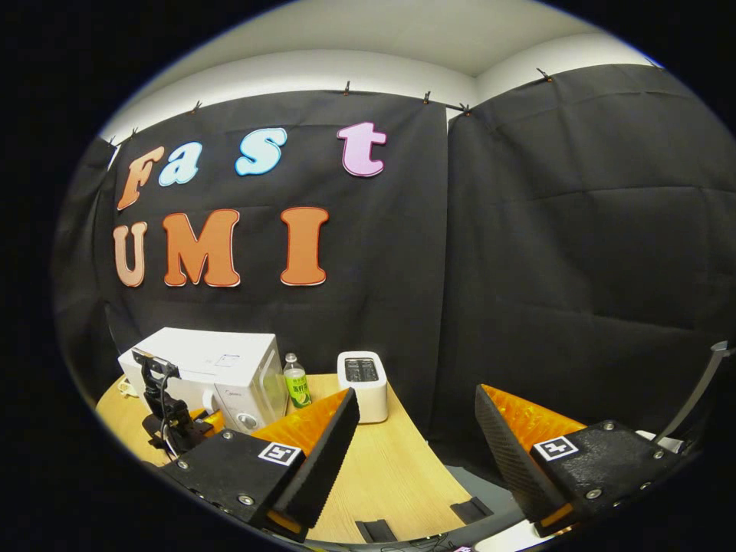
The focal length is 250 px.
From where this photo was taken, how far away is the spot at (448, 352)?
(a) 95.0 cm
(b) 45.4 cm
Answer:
a
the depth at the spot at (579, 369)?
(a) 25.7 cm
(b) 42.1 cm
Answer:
b
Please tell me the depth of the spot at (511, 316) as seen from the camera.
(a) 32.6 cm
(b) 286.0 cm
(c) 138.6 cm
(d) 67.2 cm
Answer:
d
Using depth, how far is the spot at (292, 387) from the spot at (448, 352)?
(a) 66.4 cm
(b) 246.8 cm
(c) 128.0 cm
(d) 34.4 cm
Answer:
a
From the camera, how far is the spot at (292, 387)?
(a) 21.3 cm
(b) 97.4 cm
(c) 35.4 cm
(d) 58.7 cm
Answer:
d
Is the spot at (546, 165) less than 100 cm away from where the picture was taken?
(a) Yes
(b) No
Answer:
a
